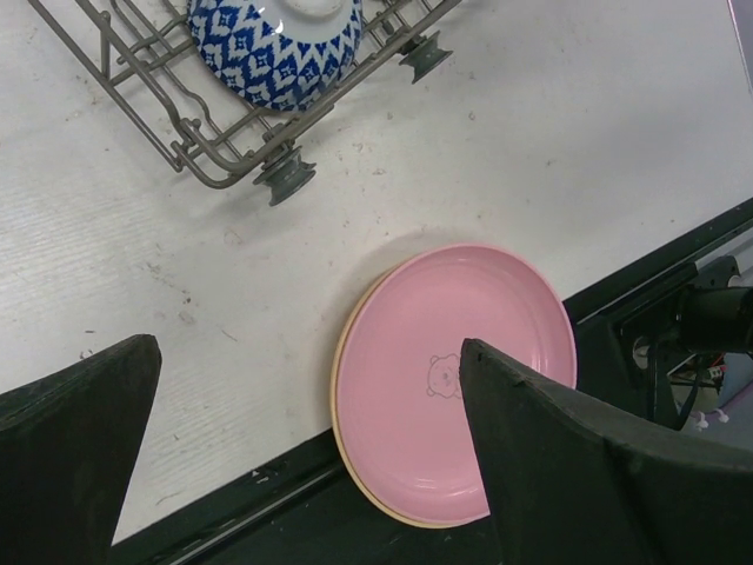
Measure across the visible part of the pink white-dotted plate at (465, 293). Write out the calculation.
True span ≈ 19.9 cm
Edges: (366, 494), (522, 261)
Span in pixels = √((522 − 366)² + (494 − 261)²) = 280 px
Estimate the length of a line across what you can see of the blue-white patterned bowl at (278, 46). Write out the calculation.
True span ≈ 9.5 cm
Edges: (201, 55), (354, 55)
Span in pixels = 354 − 201 = 153 px
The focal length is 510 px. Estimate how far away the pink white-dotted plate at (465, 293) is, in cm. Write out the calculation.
Distance from the camera = focal length × true span ÷ span in pixels = 510 × 19.9 ÷ 280 = 36.2 cm
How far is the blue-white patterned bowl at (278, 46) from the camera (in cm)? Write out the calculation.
Distance from the camera = focal length × true span ÷ span in pixels = 510 × 9.5 ÷ 153 = 31.7 cm
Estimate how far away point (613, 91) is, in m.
0.484
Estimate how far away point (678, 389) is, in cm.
50.1
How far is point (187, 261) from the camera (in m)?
0.320
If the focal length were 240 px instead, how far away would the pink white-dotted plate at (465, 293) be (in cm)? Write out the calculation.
Distance from the camera = focal length × true span ÷ span in pixels = 240 × 19.9 ÷ 280 = 17.1 cm
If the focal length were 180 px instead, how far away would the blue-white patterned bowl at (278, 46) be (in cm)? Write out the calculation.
Distance from the camera = focal length × true span ÷ span in pixels = 180 × 9.5 ÷ 153 = 11.2 cm
